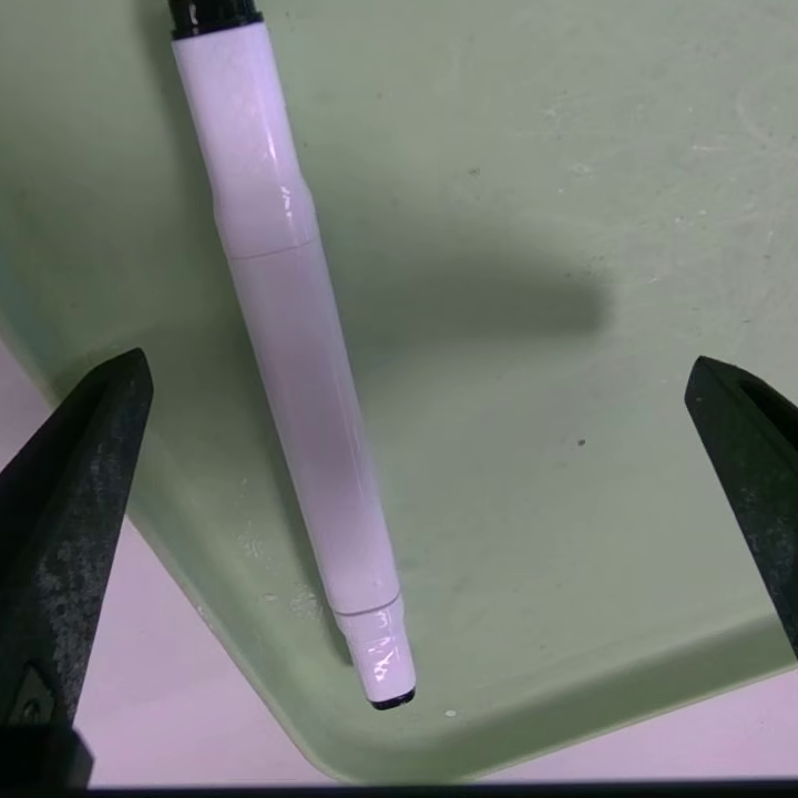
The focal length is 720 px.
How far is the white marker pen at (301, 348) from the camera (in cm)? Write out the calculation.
True size ≈ 1.5 cm
Opposite edges: (257, 360), (343, 338)
Size in pixels = √((343 - 257)² + (360 - 338)²) = 89 px
Depth = focal length × true size / size in pixels = 720 × 1.5 / 89 = 12.1 cm
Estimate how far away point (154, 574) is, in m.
0.163
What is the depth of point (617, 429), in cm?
15.6
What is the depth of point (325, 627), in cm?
17.4
